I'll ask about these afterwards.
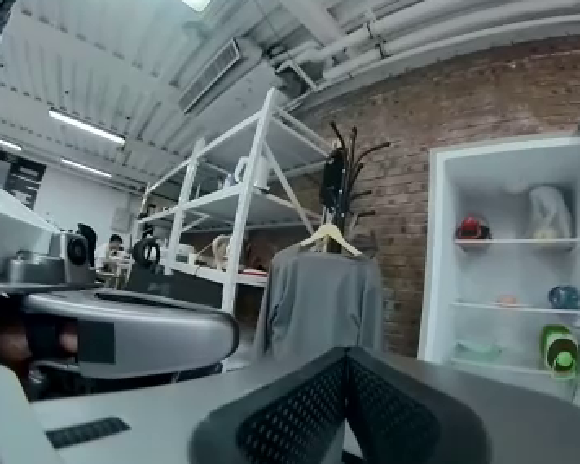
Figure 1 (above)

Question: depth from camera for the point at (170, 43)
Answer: The point at (170, 43) is at a depth of 2.048m.

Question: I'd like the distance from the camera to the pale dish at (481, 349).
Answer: The pale dish at (481, 349) sits 0.627m from the camera.

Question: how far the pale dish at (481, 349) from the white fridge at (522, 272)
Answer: The white fridge at (522, 272) lies at a distance from the pale dish at (481, 349) of about 0.337m.

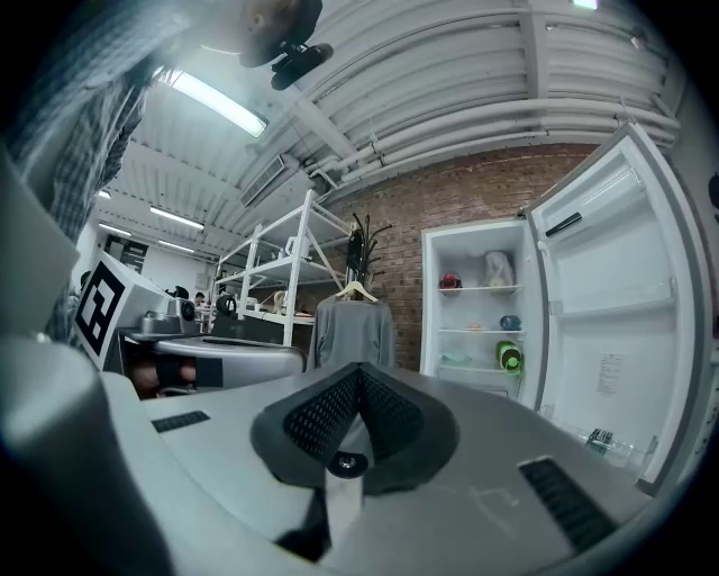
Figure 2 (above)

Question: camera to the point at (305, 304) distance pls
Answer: In camera coordinates, the point at (305, 304) has a depth of 1.970m.

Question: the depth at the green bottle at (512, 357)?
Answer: Relative to the camera, the green bottle at (512, 357) sits at a depth of 0.533m.

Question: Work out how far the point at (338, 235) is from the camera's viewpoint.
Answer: The point at (338, 235) is at a depth of 1.730m.

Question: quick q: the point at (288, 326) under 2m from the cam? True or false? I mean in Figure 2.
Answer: True

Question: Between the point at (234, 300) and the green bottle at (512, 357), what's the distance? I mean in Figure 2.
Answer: The Euclidean distance from the point at (234, 300) to the green bottle at (512, 357) measures 1.906m.

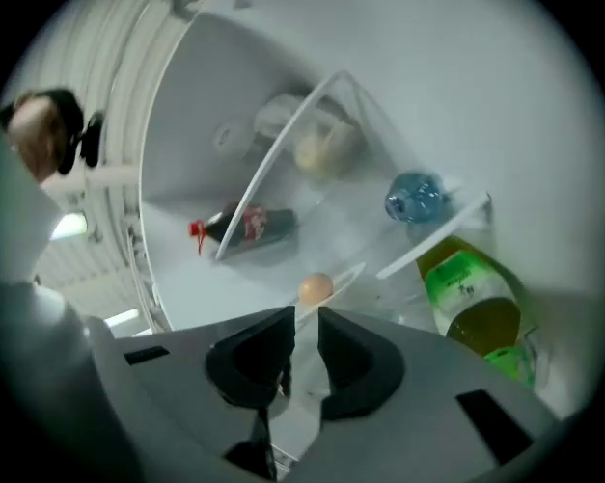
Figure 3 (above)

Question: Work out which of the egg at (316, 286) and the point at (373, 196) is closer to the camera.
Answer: Out of the egg at (316, 286) and the point at (373, 196), closest to the camera is the egg at (316, 286).

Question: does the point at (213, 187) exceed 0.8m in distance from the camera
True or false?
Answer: False

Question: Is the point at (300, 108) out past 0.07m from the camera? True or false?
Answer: True

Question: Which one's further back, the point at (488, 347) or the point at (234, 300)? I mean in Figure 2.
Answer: Between the point at (488, 347) and the point at (234, 300), the object deeper in the scene is the point at (234, 300).

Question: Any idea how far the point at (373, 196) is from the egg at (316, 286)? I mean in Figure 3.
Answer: The point at (373, 196) and the egg at (316, 286) sit about 0.289m from each other.

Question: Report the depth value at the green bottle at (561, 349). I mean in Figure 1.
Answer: Along the camera's viewing axis, the green bottle at (561, 349) is 0.344m out.

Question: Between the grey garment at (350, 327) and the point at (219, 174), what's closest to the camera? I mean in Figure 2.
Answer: Of the grey garment at (350, 327) and the point at (219, 174), the one in front from the camera's view is the grey garment at (350, 327).

